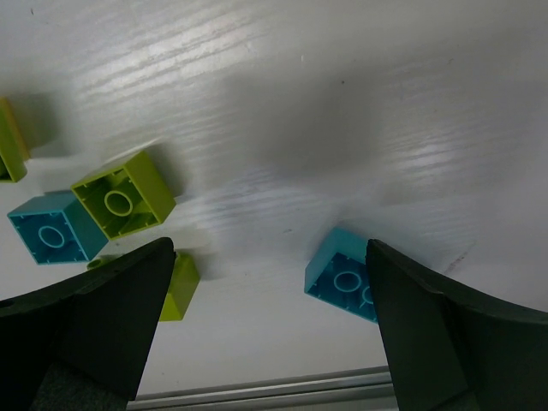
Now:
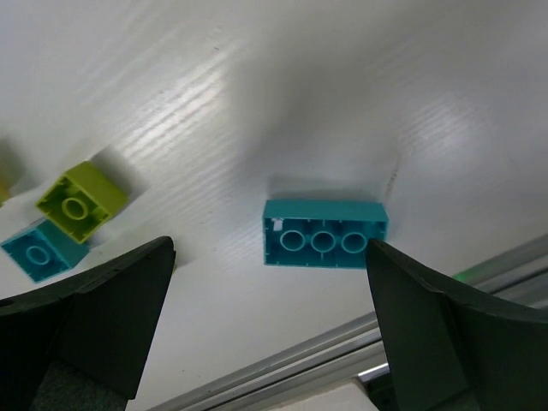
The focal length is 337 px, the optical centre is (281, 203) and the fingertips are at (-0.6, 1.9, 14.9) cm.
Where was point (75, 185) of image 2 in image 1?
[129, 180]
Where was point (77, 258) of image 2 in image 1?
[96, 249]
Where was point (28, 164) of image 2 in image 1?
[66, 129]
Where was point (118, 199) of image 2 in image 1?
[168, 203]
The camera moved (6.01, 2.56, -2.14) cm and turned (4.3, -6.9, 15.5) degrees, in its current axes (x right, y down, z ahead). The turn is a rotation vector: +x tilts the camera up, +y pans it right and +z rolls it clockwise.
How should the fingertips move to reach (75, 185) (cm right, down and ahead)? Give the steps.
Same point in image 1: (129, 180)
Lens distortion: small
With the camera's turn undone = (129, 180) rotated by (-4.3, 6.9, -15.5) degrees = (178, 240)
Disparity in x = 178 - 75 = 103 px
Pixels from centre = 178 - 281 = -103 px
Depth = (focal length * move right - pixels from centre * move ahead) / disparity = (337 * 6.01 - (-103) * (-2.14)) / 103 = (2025.37 - 220.42) / 103 = 1804.95 / 103 = 17.5 cm
Right of the camera = (x - centre x) * depth / focal length = (75 - 281) * 17.5 / 337 = -10.7 cm
Down from the camera = (y - centre y) * depth / focal length = (185 - 203) * 17.5 / 337 = -0.9 cm
From the fingertips = (right, down, depth) - fingertips = (-10.7, -0.9, 17.5) - (-0.6, 1.9, 14.9) = (-10.1, -2.8, 2.6) cm
Between the fingers? no
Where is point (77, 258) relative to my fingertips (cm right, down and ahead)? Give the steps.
Same point in image 1: (96, 249)
Lens distortion: small
With the camera's turn undone = (96, 249) rotated by (-4.3, 6.9, -15.5) degrees = (164, 313)
Disparity in x = 164 - 77 = 87 px
Pixels from centre = 164 - 281 = -117 px
Depth = (focal length * move right - pixels from centre * move ahead) / disparity = (337 * 6.01 - (-117) * (-2.14)) / 87 = (2025.37 - 250.38) / 87 = 1774.99 / 87 = 20.4 cm
Right of the camera ~ -12.5 cm
Down from the camera ~ 3.4 cm
From the fingertips = (right, down, depth) - fingertips = (-12.5, 3.4, 20.4) - (-0.6, 1.9, 14.9) = (-11.9, 1.5, 5.5) cm
Between the fingers? no
